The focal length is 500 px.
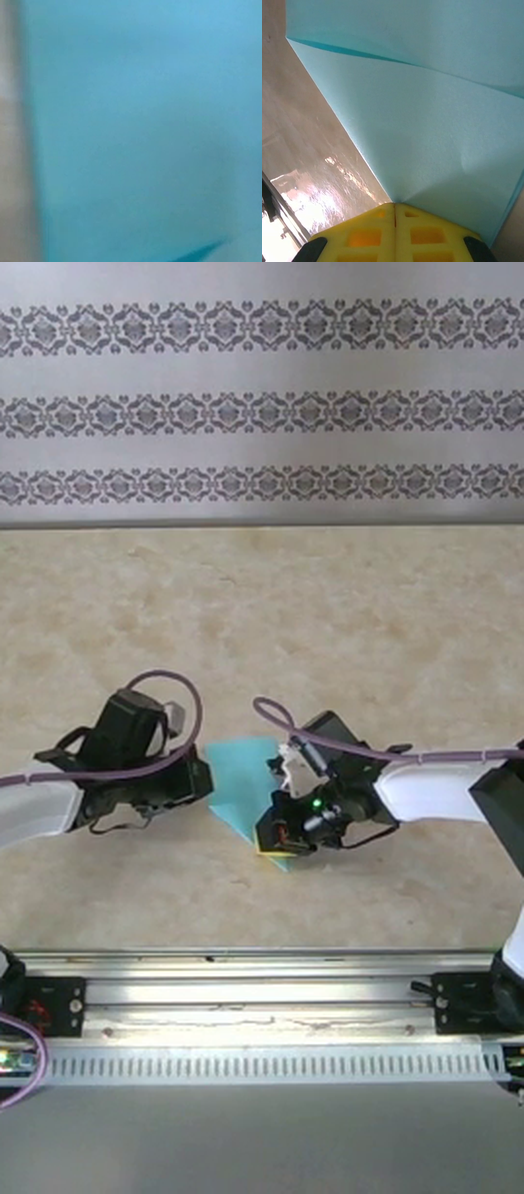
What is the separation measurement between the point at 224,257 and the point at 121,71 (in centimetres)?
7.5

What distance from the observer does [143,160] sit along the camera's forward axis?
0.141m

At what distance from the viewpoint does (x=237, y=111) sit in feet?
0.526

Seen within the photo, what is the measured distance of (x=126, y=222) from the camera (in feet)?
0.458

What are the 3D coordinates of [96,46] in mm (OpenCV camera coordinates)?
(-9, -22, 128)

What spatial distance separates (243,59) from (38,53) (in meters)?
0.071

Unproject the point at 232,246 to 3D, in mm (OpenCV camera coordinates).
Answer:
(35, 39, 166)

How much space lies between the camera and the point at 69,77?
12.5cm

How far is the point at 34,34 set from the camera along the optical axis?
118 millimetres

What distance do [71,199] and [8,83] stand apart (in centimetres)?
3.4

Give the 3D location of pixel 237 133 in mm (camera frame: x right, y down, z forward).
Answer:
(35, 1, 161)

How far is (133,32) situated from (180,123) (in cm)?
3.1

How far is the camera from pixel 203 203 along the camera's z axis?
0.512ft

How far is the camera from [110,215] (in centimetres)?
13.6

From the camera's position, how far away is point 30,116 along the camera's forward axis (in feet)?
0.393

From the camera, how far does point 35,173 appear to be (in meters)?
0.122

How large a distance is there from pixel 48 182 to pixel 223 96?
6.3 cm
